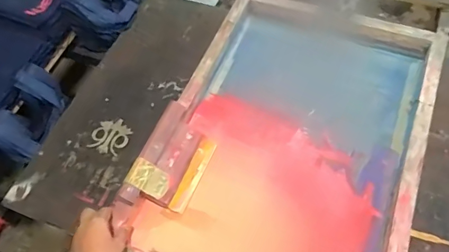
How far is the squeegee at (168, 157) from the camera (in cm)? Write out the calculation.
Opposite edges: (185, 106), (141, 192)
Physical size: about 16.8 cm
Size in pixels = sqrt((185 - 141)^2 + (192 - 106)^2) = 97 px
Focal length: about 410 px
Distance = focal length * physical size / size in pixels = 410 * 16.8 / 97 = 71.0 cm
